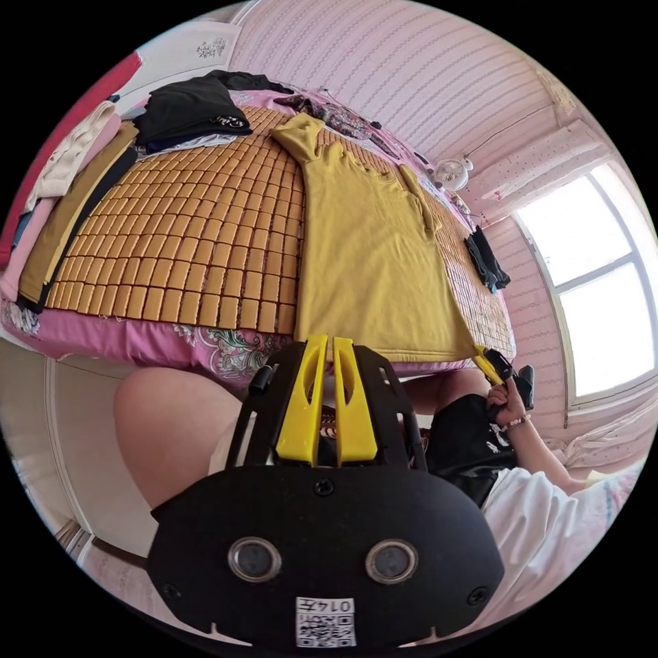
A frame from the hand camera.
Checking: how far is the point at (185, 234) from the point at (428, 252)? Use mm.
Roughly 498 mm in a straight line.
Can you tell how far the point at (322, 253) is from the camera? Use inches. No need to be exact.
Somewhere near 10 in.
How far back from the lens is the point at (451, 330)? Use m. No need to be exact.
The camera is 0.38 m from the point at (451, 330).
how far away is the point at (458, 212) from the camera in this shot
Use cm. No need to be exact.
That's 86 cm.
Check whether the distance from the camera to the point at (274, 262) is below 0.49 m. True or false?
True
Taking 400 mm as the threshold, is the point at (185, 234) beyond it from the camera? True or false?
False
